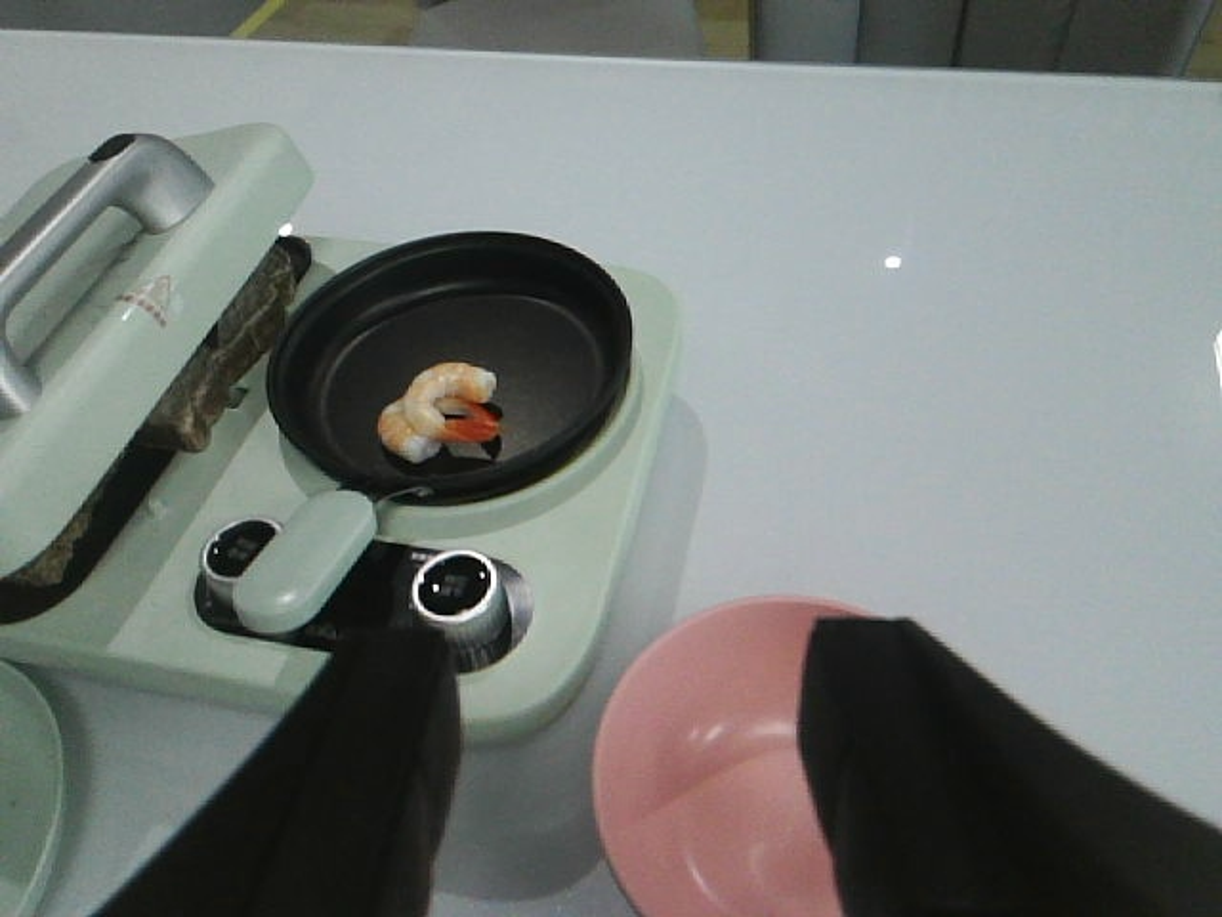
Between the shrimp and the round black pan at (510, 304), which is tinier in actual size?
The shrimp
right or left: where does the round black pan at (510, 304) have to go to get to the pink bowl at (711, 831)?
Right
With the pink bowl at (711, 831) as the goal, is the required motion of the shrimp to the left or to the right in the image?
Right
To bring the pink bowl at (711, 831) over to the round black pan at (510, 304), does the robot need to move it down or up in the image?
Up
